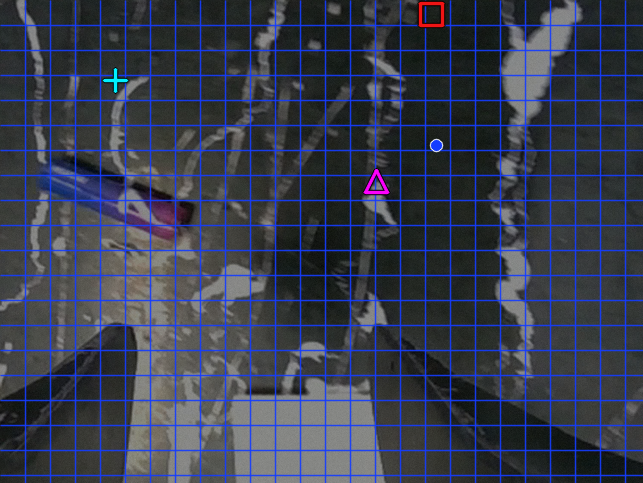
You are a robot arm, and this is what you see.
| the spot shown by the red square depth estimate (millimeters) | 179 |
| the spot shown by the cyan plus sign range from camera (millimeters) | 190 |
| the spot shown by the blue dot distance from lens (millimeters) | 184 |
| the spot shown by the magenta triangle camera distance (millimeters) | 187 |
